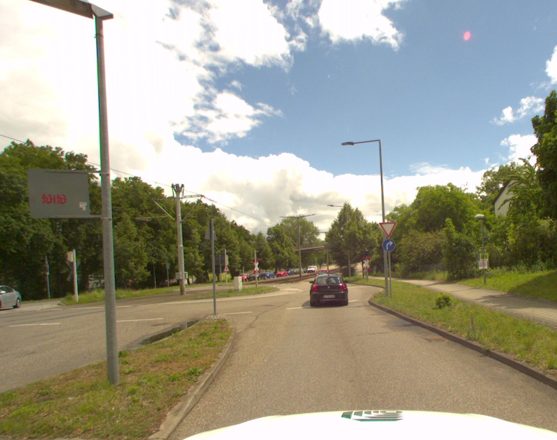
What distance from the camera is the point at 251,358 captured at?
22.8 ft

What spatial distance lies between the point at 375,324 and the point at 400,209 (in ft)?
126

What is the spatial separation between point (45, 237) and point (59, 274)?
30.3 feet

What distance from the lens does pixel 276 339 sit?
8778 mm

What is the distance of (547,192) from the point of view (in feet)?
47.2

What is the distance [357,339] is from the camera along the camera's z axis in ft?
26.2

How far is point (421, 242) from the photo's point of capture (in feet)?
109

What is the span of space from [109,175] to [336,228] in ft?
140

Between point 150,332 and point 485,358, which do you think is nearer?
point 485,358

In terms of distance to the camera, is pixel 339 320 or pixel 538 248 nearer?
pixel 339 320

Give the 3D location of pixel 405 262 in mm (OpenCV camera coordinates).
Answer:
(14584, 4632, 40469)

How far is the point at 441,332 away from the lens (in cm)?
788

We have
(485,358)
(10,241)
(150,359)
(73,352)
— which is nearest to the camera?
(485,358)

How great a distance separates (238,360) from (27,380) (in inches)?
122

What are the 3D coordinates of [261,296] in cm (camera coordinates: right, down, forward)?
(-85, 460, 2311)

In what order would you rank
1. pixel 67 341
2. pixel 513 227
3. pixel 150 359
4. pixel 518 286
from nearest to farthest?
pixel 150 359
pixel 67 341
pixel 518 286
pixel 513 227

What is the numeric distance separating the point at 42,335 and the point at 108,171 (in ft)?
27.7

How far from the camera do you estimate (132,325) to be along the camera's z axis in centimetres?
1319

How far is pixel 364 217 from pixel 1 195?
30.9 m

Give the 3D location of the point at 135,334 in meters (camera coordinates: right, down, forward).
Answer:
(-3.73, 3.12, 11.04)

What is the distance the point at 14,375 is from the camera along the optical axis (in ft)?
22.9

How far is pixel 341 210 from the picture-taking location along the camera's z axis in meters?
48.9

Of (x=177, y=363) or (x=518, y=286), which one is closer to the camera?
(x=177, y=363)
